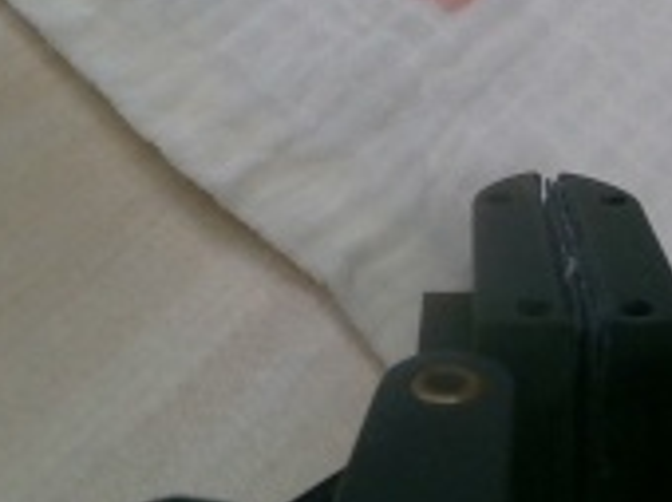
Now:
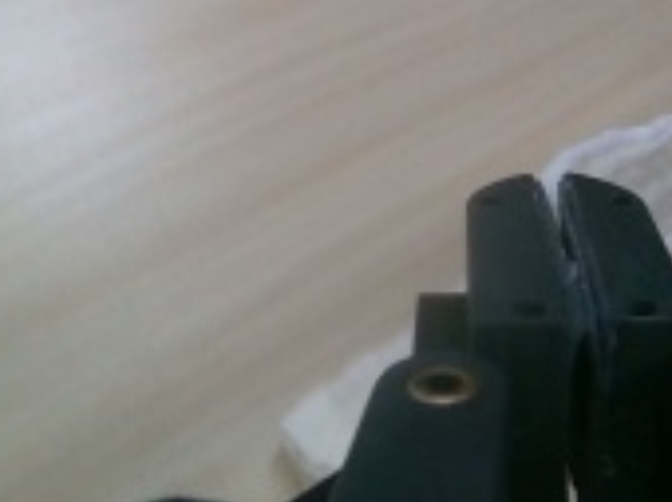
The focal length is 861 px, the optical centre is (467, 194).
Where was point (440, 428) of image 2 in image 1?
on the gripper
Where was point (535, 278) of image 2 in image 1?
on the gripper
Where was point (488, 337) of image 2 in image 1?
on the gripper
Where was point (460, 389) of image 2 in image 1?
on the gripper
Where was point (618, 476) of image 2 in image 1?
on the gripper
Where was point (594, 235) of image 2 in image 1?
on the gripper
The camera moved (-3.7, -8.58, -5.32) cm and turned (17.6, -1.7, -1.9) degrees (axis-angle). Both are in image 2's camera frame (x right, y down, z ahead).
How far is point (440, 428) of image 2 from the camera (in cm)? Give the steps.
In image 1: it moves with the camera, so can't triangulate
Depth by eye ≈ 6.7 cm
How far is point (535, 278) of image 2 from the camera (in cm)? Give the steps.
In image 1: it moves with the camera, so can't triangulate
Depth by eye ≈ 8.6 cm
